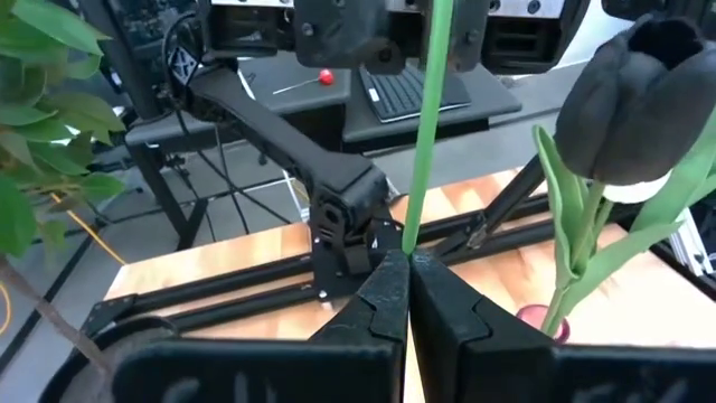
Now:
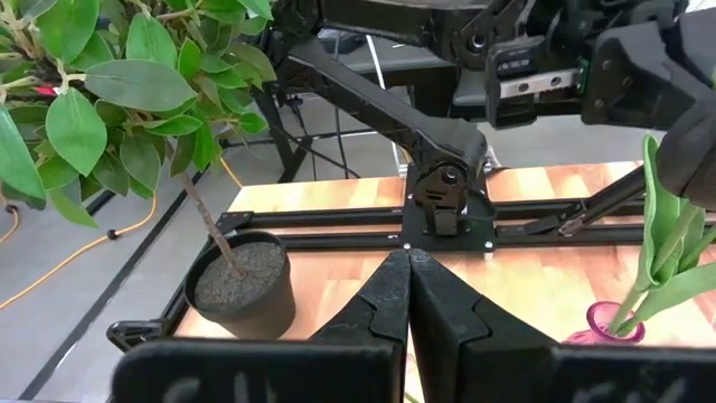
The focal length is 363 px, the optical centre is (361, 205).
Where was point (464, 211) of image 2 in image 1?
[375, 244]
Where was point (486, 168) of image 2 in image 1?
[387, 198]
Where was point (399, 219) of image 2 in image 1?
[310, 267]
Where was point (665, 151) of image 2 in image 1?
[565, 131]
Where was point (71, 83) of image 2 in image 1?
out of view
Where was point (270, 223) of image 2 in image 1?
[160, 302]
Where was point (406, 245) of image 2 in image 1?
[322, 293]
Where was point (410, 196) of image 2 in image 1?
[316, 239]
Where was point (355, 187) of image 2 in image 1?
[257, 242]
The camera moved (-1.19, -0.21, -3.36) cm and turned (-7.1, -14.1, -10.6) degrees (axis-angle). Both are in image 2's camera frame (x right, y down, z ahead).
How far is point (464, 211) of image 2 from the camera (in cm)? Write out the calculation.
Match in image 1: (375, 244)
Lens distortion: small
Without the rotation = (375, 244) rotated by (7.1, 14.1, 10.6) degrees = (463, 210)
Parallax in x = 463 - 464 = -1 px, too small to triangulate
Depth ≈ 50.1 cm
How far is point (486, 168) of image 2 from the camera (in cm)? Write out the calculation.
Match in image 1: (387, 198)
Lens distortion: small
Without the rotation = (387, 198) rotated by (7.1, 14.1, 10.6) degrees = (486, 165)
Parallax in y = 165 - 168 = -3 px, too small to triangulate
Depth ≈ 61.7 cm
